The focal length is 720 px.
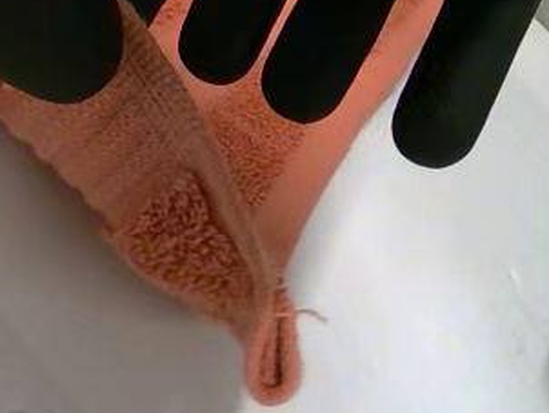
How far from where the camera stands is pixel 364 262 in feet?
0.727

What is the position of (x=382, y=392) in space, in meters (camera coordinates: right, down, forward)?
(0.027, 0.047, 0.192)

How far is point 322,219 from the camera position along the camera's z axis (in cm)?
22.2

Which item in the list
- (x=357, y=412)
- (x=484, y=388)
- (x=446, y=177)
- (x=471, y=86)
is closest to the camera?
(x=471, y=86)

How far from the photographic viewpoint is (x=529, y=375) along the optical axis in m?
0.241

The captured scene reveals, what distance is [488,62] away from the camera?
0.123m

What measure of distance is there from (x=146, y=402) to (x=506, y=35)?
9.7 cm

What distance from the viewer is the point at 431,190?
0.274 metres

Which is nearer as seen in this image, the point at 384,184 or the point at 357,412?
the point at 357,412

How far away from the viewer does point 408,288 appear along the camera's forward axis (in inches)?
8.96

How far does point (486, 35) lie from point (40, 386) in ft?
0.332

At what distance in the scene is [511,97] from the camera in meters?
0.393

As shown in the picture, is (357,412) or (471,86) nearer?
(471,86)

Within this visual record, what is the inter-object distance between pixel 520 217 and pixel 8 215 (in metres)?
0.226

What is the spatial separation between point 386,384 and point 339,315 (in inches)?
0.83

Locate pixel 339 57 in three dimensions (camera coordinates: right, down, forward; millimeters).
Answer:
(12, -28, 132)

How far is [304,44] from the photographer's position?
13.2 cm

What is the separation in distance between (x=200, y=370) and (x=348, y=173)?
0.348ft

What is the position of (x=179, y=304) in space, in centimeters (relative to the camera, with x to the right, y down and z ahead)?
(-2.2, 2.2, 16.3)

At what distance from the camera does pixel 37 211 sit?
5.98 inches

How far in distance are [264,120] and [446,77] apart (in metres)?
0.110

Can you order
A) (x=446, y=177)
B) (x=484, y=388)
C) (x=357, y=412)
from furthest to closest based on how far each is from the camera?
(x=446, y=177)
(x=484, y=388)
(x=357, y=412)
